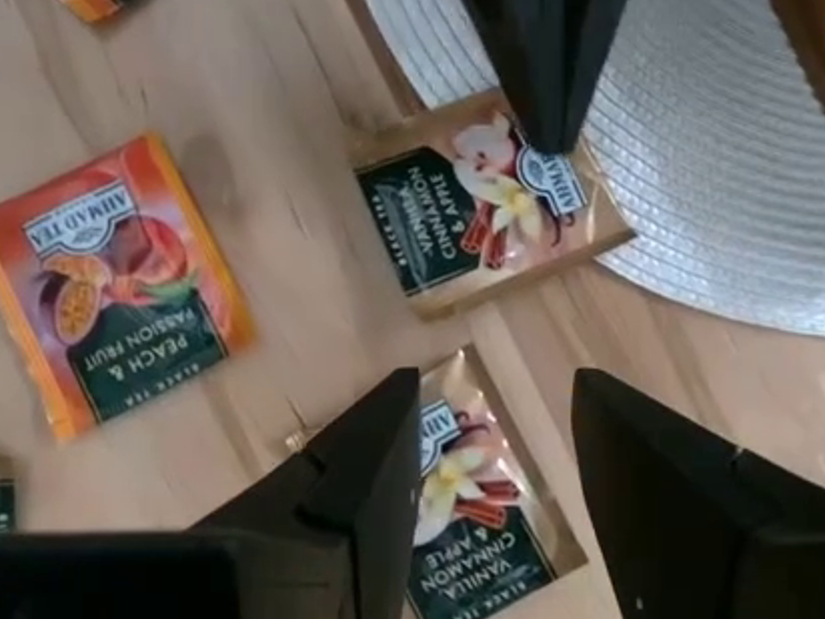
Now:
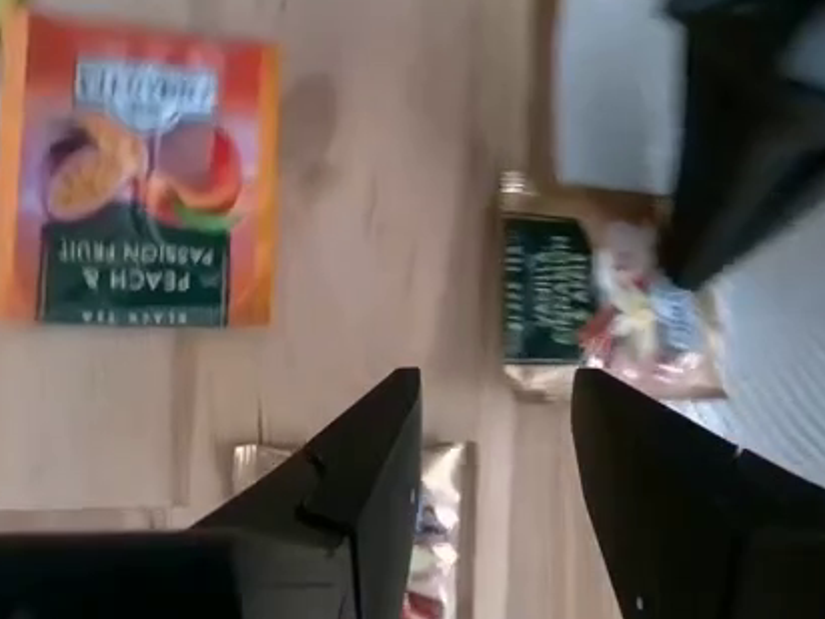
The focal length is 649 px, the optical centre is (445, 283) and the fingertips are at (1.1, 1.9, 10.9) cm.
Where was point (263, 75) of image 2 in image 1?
[156, 158]
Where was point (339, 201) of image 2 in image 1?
[265, 219]
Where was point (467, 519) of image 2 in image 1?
[499, 411]
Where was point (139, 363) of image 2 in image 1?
[184, 414]
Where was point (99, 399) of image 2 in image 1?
[171, 455]
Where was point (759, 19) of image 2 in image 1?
out of view
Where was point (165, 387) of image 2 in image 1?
[212, 421]
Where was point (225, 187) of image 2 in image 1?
[174, 256]
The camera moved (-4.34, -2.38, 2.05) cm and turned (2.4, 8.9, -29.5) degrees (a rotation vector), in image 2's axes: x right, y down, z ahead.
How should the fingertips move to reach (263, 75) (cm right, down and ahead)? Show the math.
Match in image 1: (156, 158)
Lens distortion: small
Without the rotation = (156, 158) rotated by (-2.4, -8.9, 29.5) degrees = (137, 17)
Disparity in x = 137 − 263 = -126 px
Pixels from centre = 137 − 445 = -308 px
Depth = (focal length × move right − pixels from centre × move ahead) ÷ disparity = (649 × (-4.34) − (-308) × 2.05) ÷ (-126) = (-2816.66 − (-631.4)) ÷ (-126) = -2185.26 ÷ (-126) = 17.3 cm
Right of the camera = (x − centre x) × depth ÷ focal length = (263 − 445) × 17.3 ÷ 649 = -4.9 cm
Down from the camera = (y − centre y) × depth ÷ focal length = (75 − 283) × 17.3 ÷ 649 = -5.5 cm
From the fingertips = (right, down, depth) − fingertips = (-4.9, -5.5, 17.3) − (1.1, 1.9, 10.9) = (-6.0, -7.4, 6.4) cm
Would the fingertips close on that exact spot? no
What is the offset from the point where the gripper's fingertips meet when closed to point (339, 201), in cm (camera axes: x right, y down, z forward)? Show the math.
Match in image 1: (265, 219)
Lens distortion: small
Without the rotation = (265, 219) rotated by (-2.4, -8.9, 29.5) degrees = (209, 133)
Disparity in x = 209 − 339 = -130 px
Pixels from centre = 209 − 445 = -236 px
Depth = (focal length × move right − pixels from centre × move ahead) ÷ disparity = (649 × (-4.34) − (-236) × 2.05) ÷ (-130) = (-2816.66 − (-483.8)) ÷ (-130) = -2332.86 ÷ (-130) = 17.9 cm
Right of the camera = (x − centre x) × depth ÷ focal length = (339 − 445) × 17.9 ÷ 649 = -2.9 cm
Down from the camera = (y − centre y) × depth ÷ focal length = (201 − 283) × 17.9 ÷ 649 = -2.3 cm
From the fingertips = (right, down, depth) − fingertips = (-2.9, -2.3, 17.9) − (1.1, 1.9, 10.9) = (-4.0, -4.2, 7.0) cm
Would the fingertips close on that exact spot? no
